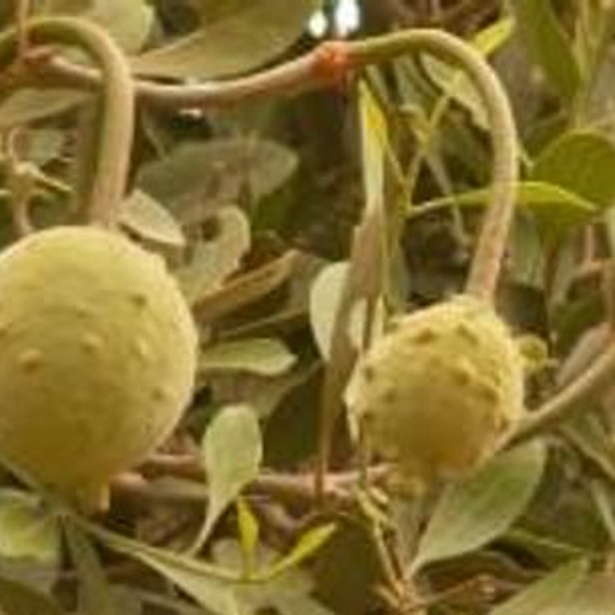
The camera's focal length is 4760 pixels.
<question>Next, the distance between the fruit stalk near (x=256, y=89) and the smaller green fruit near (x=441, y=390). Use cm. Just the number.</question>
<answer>9.8</answer>
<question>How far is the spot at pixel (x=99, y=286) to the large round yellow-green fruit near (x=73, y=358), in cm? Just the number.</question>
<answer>1.3</answer>
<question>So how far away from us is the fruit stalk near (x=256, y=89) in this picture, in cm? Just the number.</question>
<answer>91.1</answer>
